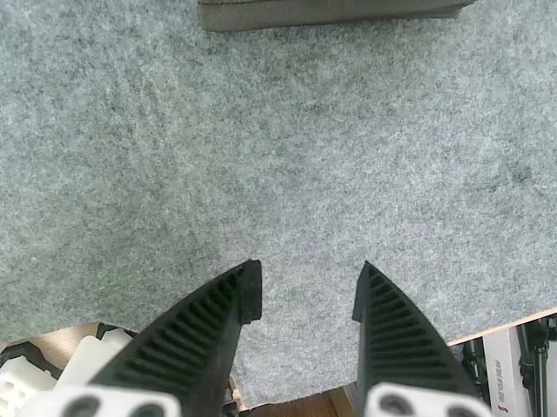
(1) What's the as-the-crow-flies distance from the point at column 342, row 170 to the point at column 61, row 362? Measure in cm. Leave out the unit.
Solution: 20
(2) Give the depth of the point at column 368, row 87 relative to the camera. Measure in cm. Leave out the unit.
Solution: 21
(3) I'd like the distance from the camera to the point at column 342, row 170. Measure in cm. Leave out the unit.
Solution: 22
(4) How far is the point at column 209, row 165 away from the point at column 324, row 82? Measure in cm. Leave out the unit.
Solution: 8
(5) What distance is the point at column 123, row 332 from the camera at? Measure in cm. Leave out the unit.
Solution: 22
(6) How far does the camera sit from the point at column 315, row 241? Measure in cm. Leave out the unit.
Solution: 23
